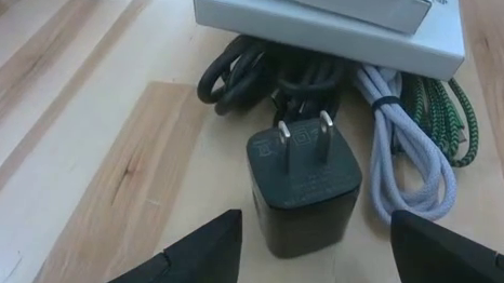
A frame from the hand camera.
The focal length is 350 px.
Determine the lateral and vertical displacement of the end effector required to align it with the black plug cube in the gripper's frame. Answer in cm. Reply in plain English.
Move 0.4 centimeters to the left and 1.4 centimeters up.

